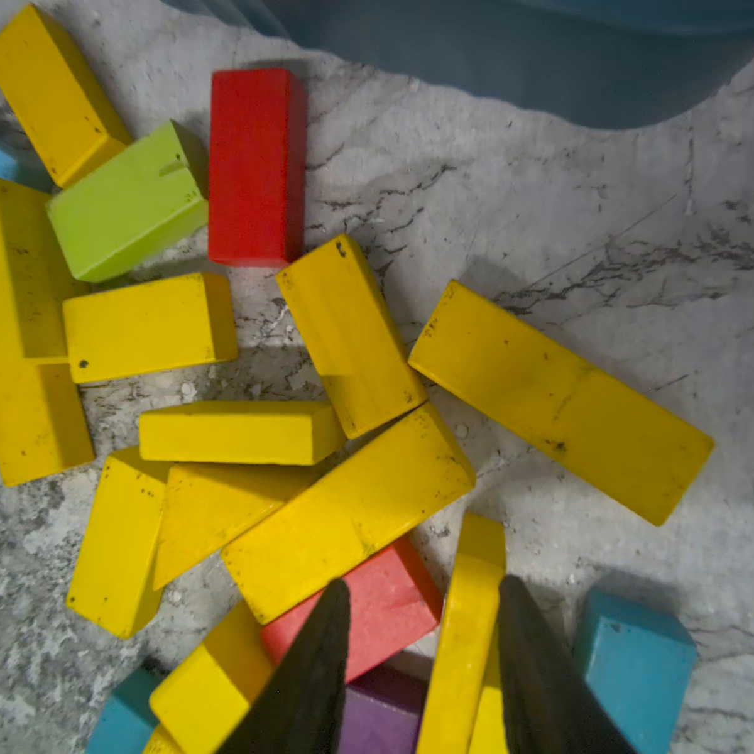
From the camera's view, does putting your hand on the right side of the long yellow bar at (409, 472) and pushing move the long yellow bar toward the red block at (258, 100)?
Yes.
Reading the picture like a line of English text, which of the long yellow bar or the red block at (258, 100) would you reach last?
The long yellow bar.
